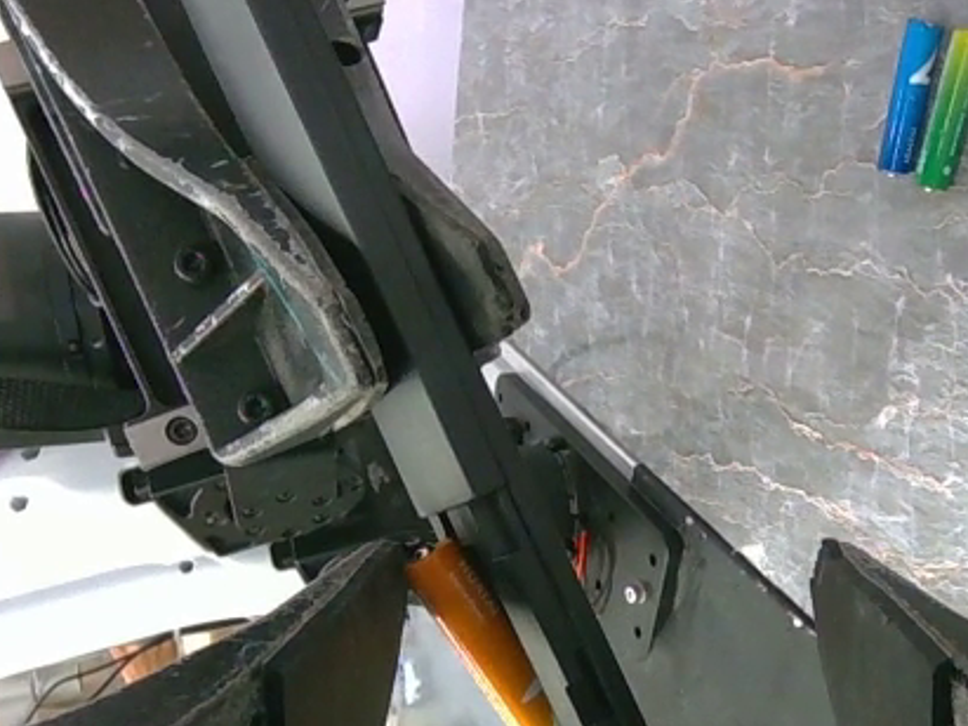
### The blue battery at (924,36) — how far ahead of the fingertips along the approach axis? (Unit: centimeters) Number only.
17.6

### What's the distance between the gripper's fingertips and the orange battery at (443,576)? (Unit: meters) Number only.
0.026

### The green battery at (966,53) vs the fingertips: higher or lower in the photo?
higher

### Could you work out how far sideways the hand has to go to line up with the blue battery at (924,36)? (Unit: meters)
0.092 to the right

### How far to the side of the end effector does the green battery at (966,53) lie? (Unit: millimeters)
99 to the right

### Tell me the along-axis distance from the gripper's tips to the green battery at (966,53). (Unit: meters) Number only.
0.160

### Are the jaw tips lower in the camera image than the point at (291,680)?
no

